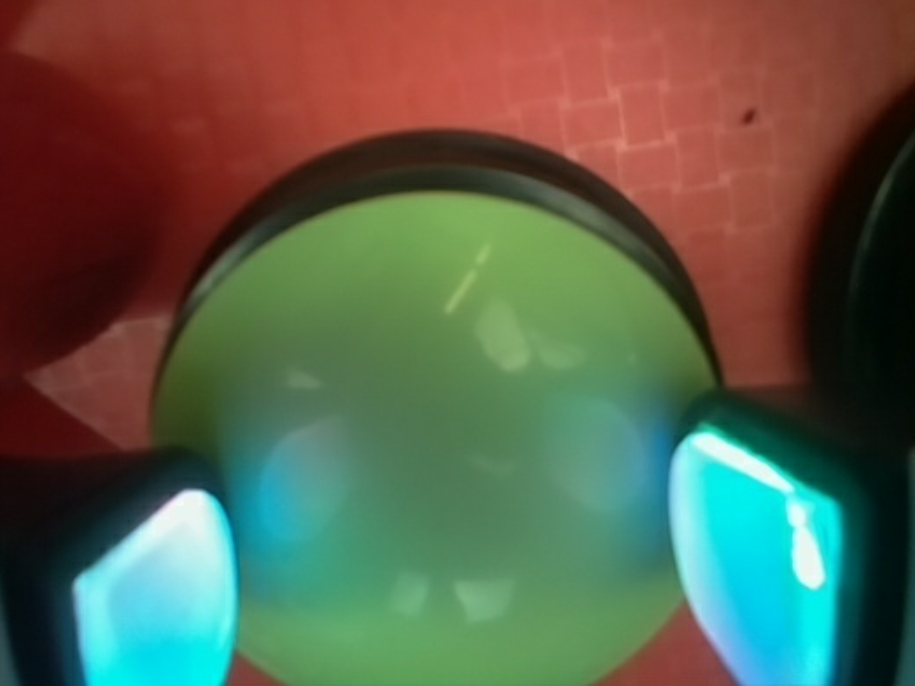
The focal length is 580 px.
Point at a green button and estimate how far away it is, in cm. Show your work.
Pixel: (436, 385)
Opposite edges: (158, 439), (674, 439)
Size in pixels = 674 - 158 = 516 px
Actual size ≈ 6.0 cm
Depth = focal length * actual size / size in pixels = 580 * 6.0 / 516 = 6.7 cm
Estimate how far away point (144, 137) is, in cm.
9.2
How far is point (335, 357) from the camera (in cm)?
6.4
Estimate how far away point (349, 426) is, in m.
0.065
